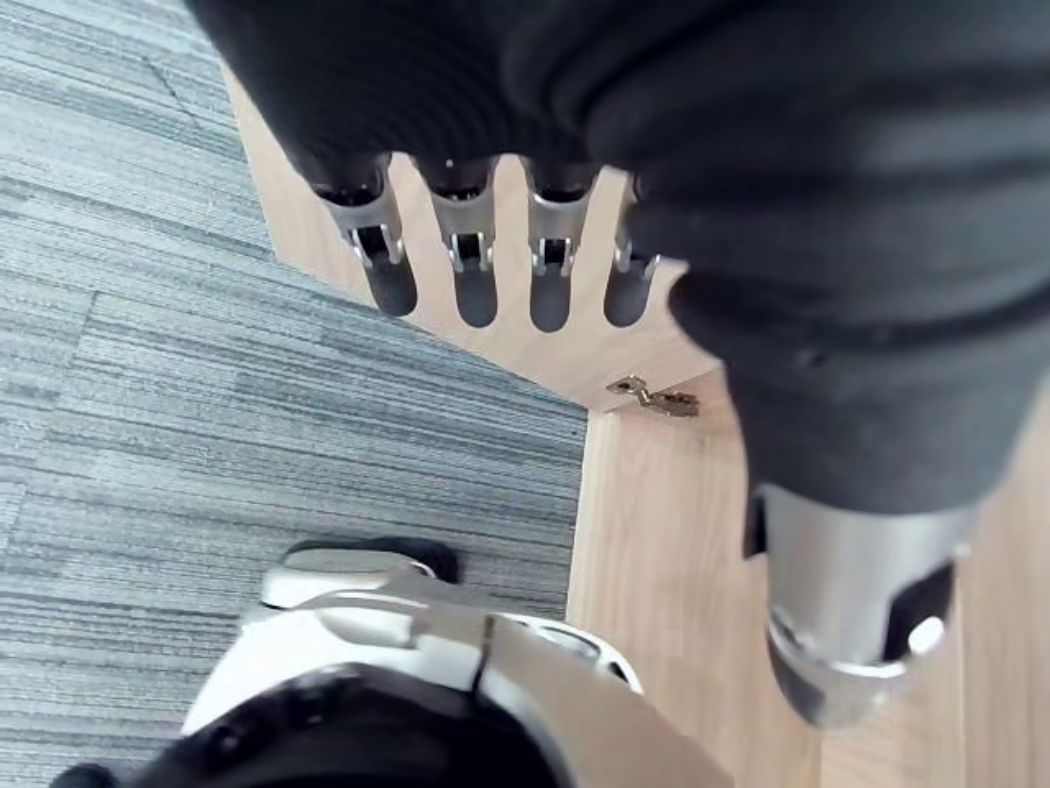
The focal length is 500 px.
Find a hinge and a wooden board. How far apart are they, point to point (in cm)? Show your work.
Hinge: at (673, 403), depth ~ 56.2 cm
Wooden board: at (578, 360), depth ~ 53.4 cm
Offset in the image plane ~ 11.8 cm
Depth offset = 56.2 - 53.4 = 2.8 cm
Straight-line distance = sqrt(offset in the image plane**2 + depth offset**2) = sqrt(11.8**2 + 2.8**2) = 12.1 cm
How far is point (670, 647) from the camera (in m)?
0.625
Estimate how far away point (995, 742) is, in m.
0.233
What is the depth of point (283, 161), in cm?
37.8
